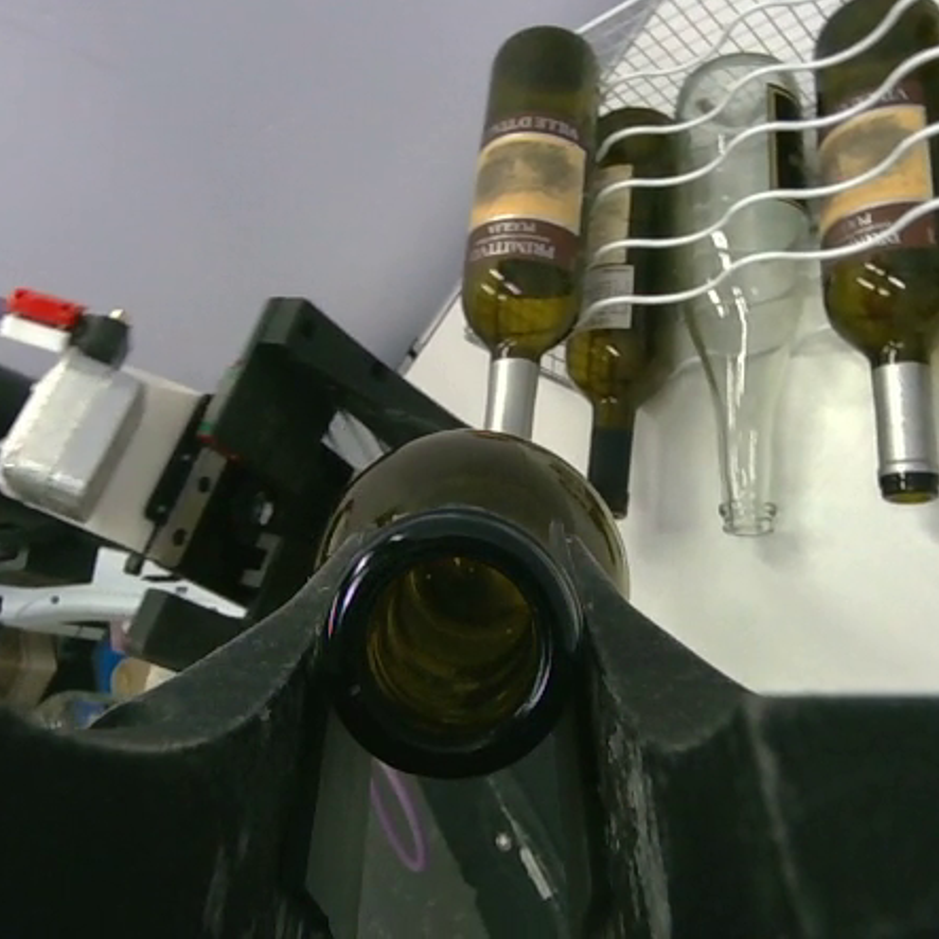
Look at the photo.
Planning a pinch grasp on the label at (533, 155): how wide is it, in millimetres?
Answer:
64 mm
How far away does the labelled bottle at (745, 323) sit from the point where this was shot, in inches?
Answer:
19.5 in
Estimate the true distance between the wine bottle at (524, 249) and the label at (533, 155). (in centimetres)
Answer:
6.3 cm
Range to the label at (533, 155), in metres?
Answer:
0.494 m
